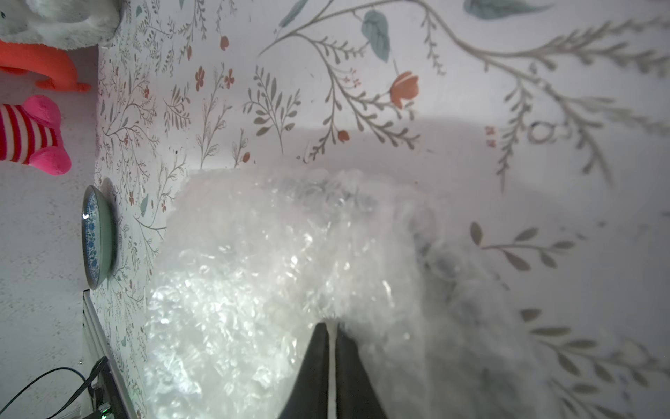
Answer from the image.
Operator: What's the camera's distance to the point at (276, 147)? Use centimetres. Leave out the unit.
Robot: 13.6
Operator: How far is the point at (185, 122) from me, looking through this camera? Use centimetres. Leave out the unit.
Robot: 20.6
Operator: I want to know how far the point at (547, 173) is from the camera. Use centimetres. Leave out the unit.
Robot: 6.7
Operator: what is distance of the point at (362, 90) to the camera
Use centimetres. Leave out the unit.
Robot: 10.2
Operator: What's the range from the camera to the point at (461, 28)? Use centimetres. Leave out the unit.
Robot: 7.9
Operator: How far is the point at (526, 26) from where the picture was taken? Use centimetres. Leave out the unit.
Robot: 6.9
Operator: How distant is the point at (461, 28) from the point at (185, 122)? Use centimetres. Leave out the unit.
Robot: 21.5
Operator: What distance separates the point at (579, 327) from the camera? Use centimetres. Leave out the unit.
Robot: 6.3
